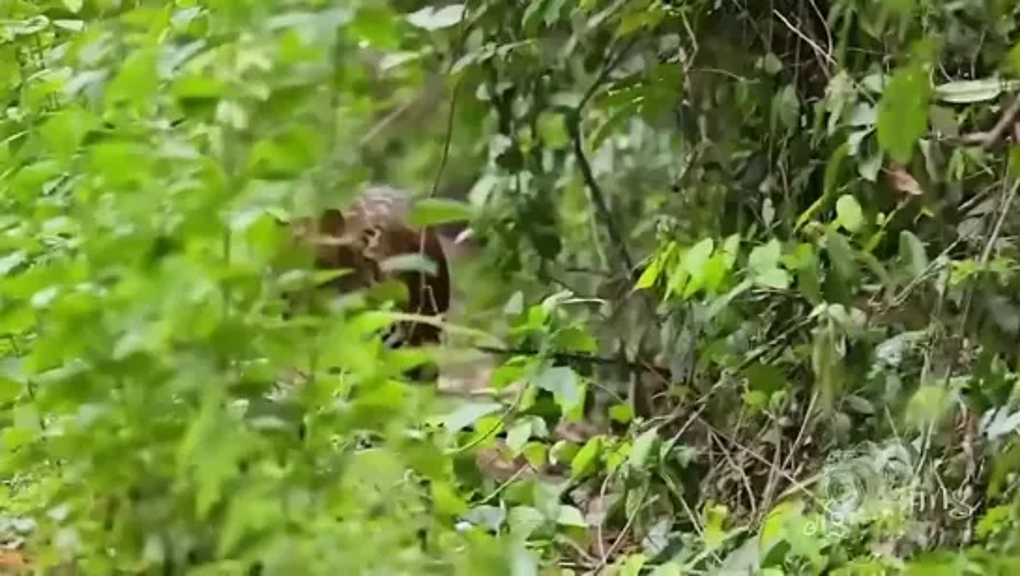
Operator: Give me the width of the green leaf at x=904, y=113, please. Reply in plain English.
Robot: In reality, the green leaf at x=904, y=113 is 0.08 m wide.
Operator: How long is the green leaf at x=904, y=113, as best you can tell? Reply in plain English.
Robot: At its longest, the green leaf at x=904, y=113 measures roughly 0.17 m.
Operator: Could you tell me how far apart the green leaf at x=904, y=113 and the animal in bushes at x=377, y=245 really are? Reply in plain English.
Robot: Between the green leaf at x=904, y=113 and the animal in bushes at x=377, y=245, the distance is 1.64 m.
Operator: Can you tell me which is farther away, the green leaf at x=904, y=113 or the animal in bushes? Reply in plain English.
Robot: Looking at the green leaf at x=904, y=113 and the animal in bushes, the one further back is the animal in bushes.
